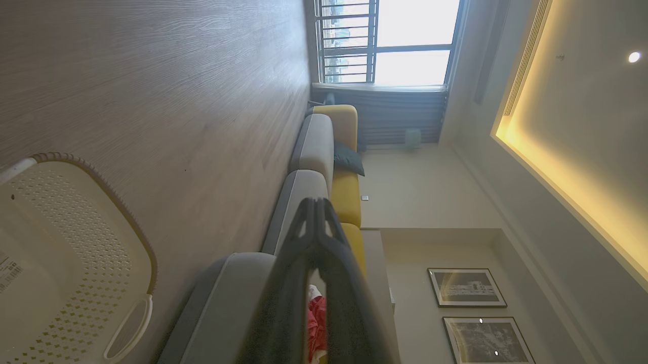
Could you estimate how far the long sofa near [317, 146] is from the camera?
7.5 feet

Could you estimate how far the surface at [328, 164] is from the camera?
7.4 feet

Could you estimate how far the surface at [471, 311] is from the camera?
7.0 feet

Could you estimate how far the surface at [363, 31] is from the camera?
11.9 feet

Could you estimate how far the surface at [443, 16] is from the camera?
11.9 feet

